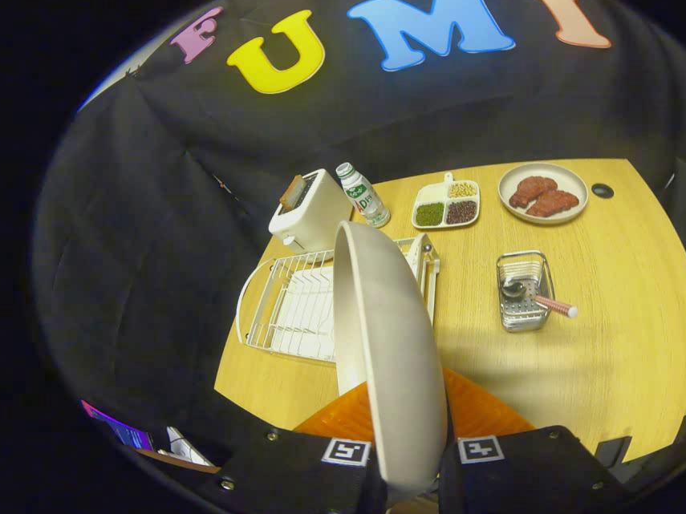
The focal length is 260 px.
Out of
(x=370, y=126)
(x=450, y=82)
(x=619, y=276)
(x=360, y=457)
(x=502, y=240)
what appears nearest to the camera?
(x=360, y=457)

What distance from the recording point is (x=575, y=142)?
45.5 cm

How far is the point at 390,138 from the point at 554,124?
0.477m

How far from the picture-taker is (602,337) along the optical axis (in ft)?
0.715

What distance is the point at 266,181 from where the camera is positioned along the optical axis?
95.9cm

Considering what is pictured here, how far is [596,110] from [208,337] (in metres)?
1.583

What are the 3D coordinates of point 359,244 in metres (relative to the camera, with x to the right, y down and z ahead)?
(0.007, -0.006, 0.110)

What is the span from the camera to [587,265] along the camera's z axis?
0.972 feet

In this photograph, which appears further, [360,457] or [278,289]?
[278,289]

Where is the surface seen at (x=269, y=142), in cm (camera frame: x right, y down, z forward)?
(-27.2, -43.2, 78.8)

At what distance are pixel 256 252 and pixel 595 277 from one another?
4.024 feet

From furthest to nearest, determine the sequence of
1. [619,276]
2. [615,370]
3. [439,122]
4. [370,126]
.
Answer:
[370,126], [439,122], [619,276], [615,370]

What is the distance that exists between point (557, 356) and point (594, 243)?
25.6 cm

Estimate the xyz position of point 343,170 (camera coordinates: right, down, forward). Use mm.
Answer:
(-9, -208, 532)

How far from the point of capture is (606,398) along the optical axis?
0.523ft

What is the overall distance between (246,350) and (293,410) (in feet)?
0.842

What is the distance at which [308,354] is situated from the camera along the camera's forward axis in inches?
19.81

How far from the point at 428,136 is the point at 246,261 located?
36.60 inches

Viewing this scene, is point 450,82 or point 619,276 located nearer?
point 619,276

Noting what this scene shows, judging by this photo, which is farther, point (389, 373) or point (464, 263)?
point (464, 263)

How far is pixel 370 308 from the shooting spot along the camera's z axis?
0.086 metres

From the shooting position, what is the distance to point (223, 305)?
3.395 ft

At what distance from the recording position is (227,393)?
1.921 ft
